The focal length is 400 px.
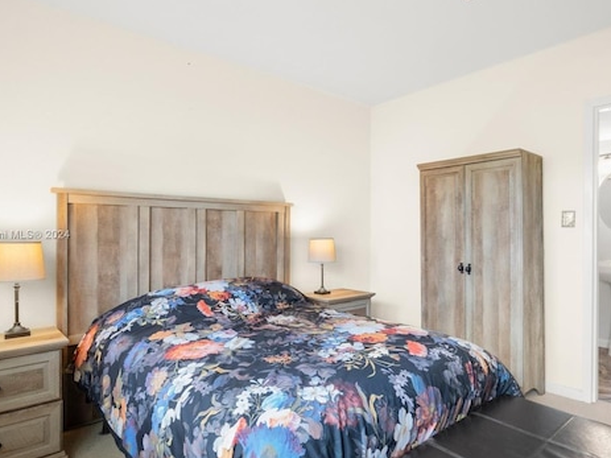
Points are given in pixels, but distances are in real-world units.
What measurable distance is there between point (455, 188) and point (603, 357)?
2.47 meters

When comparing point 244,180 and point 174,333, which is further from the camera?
point 244,180

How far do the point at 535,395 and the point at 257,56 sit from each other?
3401mm

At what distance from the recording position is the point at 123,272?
8.85 feet

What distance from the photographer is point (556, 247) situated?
9.75 ft

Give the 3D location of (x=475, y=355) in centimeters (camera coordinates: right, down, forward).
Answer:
(80, 60, 182)

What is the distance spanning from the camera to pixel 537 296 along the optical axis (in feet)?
9.63

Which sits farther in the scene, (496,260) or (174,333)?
(496,260)

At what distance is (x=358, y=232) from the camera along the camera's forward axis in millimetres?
4259

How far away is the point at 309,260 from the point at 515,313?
1.69 m

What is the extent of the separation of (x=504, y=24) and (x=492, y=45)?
0.31 m

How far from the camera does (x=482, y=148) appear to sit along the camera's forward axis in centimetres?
344

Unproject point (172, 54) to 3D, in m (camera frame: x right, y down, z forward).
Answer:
(-0.99, -1.31, 3.04)

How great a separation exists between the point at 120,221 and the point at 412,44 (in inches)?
97.3

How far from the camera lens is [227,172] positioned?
10.8 ft

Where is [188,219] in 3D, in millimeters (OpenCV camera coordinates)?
(-861, -66, 2967)

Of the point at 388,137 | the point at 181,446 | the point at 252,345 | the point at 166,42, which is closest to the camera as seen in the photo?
the point at 181,446

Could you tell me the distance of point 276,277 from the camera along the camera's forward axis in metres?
3.43

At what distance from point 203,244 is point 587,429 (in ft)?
8.24

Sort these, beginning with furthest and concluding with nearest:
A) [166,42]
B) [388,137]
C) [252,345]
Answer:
1. [388,137]
2. [166,42]
3. [252,345]

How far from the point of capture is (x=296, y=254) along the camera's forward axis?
12.2 ft

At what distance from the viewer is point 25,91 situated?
97.4 inches

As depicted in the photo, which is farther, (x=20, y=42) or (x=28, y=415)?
(x=20, y=42)
